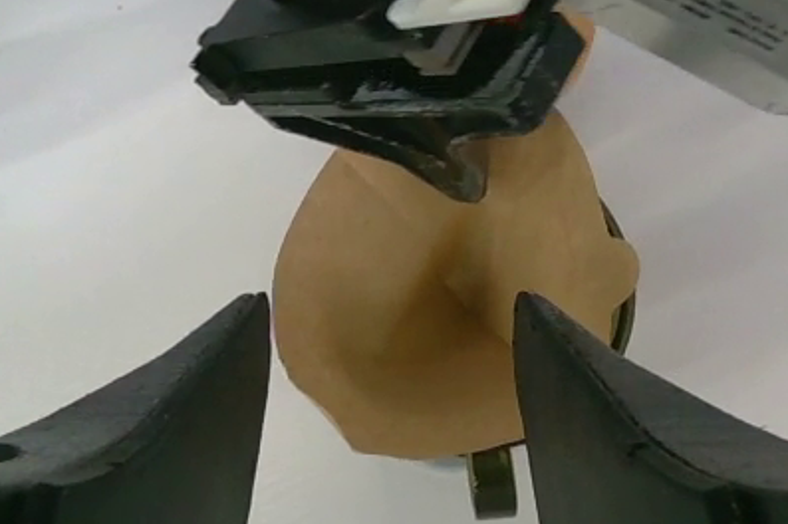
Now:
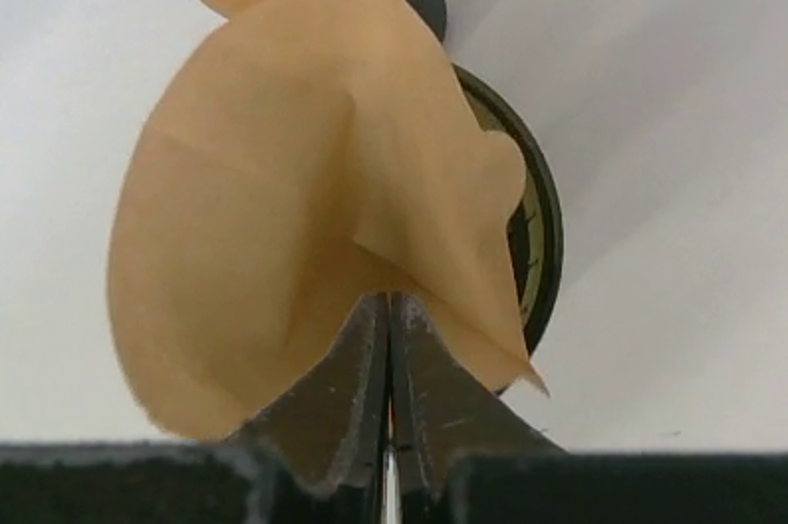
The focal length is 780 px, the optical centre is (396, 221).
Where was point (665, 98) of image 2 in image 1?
[690, 276]
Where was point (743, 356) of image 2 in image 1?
hidden
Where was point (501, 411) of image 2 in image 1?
on the gripper
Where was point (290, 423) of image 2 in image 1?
on the gripper
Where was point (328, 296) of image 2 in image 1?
[425, 324]
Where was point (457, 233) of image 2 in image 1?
[565, 285]
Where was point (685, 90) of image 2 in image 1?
[707, 274]
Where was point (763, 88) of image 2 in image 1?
[771, 291]
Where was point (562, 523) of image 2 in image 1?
on the gripper
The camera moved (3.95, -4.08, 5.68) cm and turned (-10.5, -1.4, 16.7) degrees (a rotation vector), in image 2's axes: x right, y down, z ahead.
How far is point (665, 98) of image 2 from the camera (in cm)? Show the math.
In image 1: (690, 276)
Lens distortion: small
Without the rotation = (690, 276) rotated by (10.5, 1.4, -16.7) degrees = (699, 42)
Disparity in y = 42 - 98 = -56 px
Pixels from centre = 42 - 221 = -179 px
Depth = (focal length · move down - pixels from centre · move ahead) / disparity = (780 · (-4.08) - (-179) · 5.68) / (-56) = (-3182.4 - (-1016.72)) / (-56) = -2165.68 / (-56) = 38.7 cm
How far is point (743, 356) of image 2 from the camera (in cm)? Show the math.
In image 1: hidden, so can't triangulate
Depth by eye ≈ 37.0 cm
